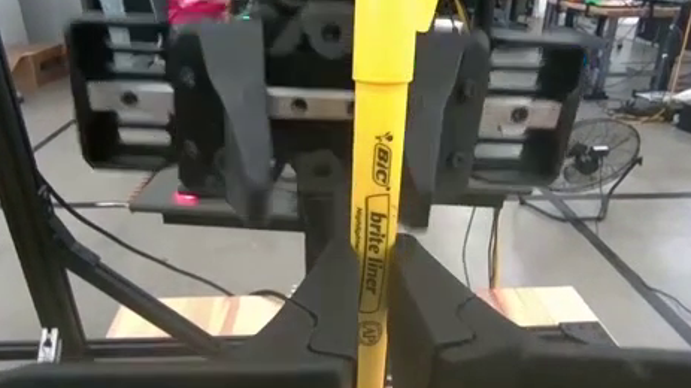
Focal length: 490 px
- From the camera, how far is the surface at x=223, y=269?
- I'd say 87.5 inches.
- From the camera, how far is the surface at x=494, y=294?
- I'd say 32.7 inches.
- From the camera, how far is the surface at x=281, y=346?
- I'd say 2.4 inches.
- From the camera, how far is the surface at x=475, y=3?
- I'd say 45.8 inches.
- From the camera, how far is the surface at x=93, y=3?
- I'd say 192.2 inches.
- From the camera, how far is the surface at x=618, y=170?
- I'd say 106.2 inches.
